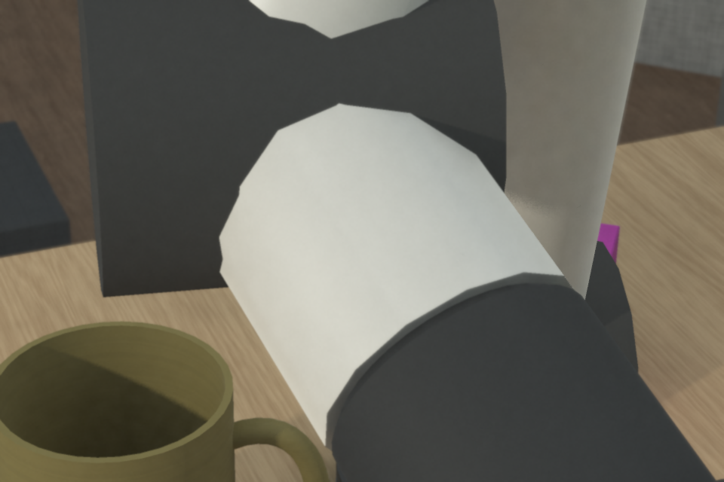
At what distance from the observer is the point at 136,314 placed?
3.032ft

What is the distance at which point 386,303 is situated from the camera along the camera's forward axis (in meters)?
0.314

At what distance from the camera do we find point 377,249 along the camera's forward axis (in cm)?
31.9

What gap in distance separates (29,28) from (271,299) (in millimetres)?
3250

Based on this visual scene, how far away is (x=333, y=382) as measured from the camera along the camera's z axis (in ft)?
1.050

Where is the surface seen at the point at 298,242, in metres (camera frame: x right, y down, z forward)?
(-0.011, 0.000, 0.327)

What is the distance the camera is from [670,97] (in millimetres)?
3282

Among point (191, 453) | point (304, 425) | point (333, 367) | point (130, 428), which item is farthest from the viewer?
point (304, 425)

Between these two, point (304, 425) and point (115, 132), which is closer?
point (115, 132)

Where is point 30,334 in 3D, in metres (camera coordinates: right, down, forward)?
(-0.165, 0.046, 0.907)

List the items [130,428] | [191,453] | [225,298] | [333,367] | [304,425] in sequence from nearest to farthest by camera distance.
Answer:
[333,367], [191,453], [130,428], [304,425], [225,298]

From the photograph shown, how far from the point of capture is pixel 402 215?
0.322 m

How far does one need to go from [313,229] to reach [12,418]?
0.398 metres

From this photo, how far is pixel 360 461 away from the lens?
1.037ft

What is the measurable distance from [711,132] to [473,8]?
0.794 meters

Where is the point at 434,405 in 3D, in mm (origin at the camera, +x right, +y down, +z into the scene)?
(12, 28, 305)

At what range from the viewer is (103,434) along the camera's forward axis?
73.5 centimetres

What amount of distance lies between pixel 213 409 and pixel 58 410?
64 mm

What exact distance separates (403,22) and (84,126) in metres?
2.846

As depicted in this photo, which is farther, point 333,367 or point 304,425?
point 304,425

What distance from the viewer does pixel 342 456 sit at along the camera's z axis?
0.322 m

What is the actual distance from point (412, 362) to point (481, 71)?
0.206 ft

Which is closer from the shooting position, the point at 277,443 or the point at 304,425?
the point at 277,443
